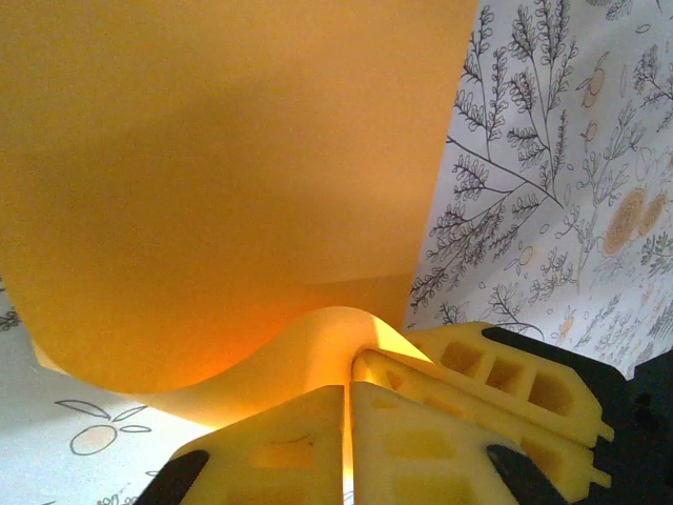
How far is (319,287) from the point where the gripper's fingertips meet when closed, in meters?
0.030

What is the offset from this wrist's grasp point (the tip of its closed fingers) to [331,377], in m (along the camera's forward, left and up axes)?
(0.027, 0.004, -0.002)

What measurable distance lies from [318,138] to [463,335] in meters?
0.071

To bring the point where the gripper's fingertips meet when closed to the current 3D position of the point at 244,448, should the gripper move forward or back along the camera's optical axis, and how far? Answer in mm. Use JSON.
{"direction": "back", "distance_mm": 29}

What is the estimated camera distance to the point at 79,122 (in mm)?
63

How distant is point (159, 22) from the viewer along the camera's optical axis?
6.5 cm

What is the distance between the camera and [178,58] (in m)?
0.068

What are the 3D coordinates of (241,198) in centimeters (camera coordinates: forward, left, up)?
(8.4, 2.0, 1.1)

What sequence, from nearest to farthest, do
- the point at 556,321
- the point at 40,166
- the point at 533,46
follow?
the point at 40,166, the point at 533,46, the point at 556,321

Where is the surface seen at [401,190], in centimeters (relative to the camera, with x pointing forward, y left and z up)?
(11.2, -1.7, 1.7)

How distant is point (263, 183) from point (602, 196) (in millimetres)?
177

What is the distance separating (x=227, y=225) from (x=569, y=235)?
167mm

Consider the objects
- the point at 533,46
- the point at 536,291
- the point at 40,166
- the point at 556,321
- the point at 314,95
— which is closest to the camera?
the point at 40,166

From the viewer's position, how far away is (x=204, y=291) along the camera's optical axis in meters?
0.088

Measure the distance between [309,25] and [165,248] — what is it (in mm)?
51

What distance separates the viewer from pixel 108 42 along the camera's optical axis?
62 millimetres

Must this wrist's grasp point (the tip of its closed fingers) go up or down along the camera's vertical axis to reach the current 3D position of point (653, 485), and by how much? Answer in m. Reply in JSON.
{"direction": "down", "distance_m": 0.017}

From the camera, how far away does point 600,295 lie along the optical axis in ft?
0.825

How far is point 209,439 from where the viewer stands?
6.7 centimetres

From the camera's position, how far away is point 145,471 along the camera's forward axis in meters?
0.100

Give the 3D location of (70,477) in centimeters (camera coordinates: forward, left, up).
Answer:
(8.8, 5.9, -4.9)

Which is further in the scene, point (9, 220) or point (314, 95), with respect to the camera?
point (314, 95)

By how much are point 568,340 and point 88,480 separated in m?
0.252

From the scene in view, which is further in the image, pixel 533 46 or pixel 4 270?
pixel 533 46

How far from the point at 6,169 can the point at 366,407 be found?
0.231 feet

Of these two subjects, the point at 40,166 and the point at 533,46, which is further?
the point at 533,46

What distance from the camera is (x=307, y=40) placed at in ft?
0.262
